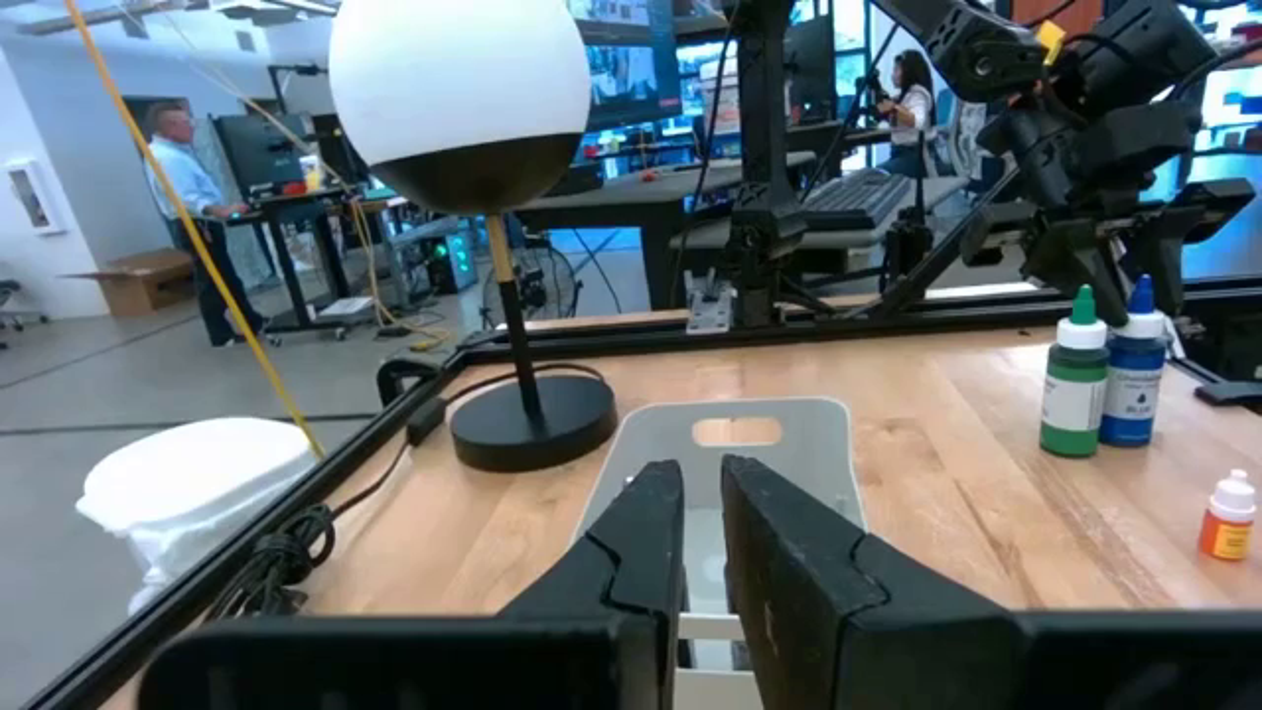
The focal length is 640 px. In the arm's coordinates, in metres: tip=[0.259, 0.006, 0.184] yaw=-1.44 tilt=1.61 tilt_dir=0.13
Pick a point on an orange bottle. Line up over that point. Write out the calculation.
Orange bottle: at (1219, 529)
Where the gripper would land: below the picture
Error right in the picture: about 0.282 m
Error up in the picture: about 0.197 m
Picture right, in the arm's axes = (cos(yaw), sin(yaw)) = (cos(-1.44), sin(-1.44)) = (0.130, -0.991)
Picture up, in the arm's axes = (-sin(yaw), cos(yaw)) = (0.991, 0.130)
Move = error right * picture right + error up * picture up = 0.282 * (0.130, -0.991) + 0.197 * (0.991, 0.130) = (0.232, -0.254) m
Target = tip + move = (0.259, 0.006) + (0.232, -0.254) = (0.491, -0.248) m
Distance to move = sqrt(0.232^2 + (-0.254)^2) = 0.344 m
Lined up before moving (within 0.02 m)? 0.344 >= 0.02, so no
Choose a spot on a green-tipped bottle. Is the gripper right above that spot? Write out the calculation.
Green-tipped bottle: at (1075, 385)
Where the gripper would land: below the picture
Error right in the picture: about 0.272 m
Error up in the picture: about 0.307 m
Picture right, in the arm's axes = (cos(yaw), sin(yaw)) = (cos(-1.44), sin(-1.44)) = (0.130, -0.991)
Picture up, in the arm's axes = (-sin(yaw), cos(yaw)) = (0.991, 0.130)
Move = error right * picture right + error up * picture up = 0.272 * (0.130, -0.991) + 0.307 * (0.991, 0.130) = (0.340, -0.230) m
Target = tip + move = (0.259, 0.006) + (0.340, -0.230) = (0.599, -0.224) m
Distance to move = sqrt(0.340^2 + (-0.230)^2) = 0.410 m
Lined up (within 0.02 m)? 0.410 >= 0.02, so no
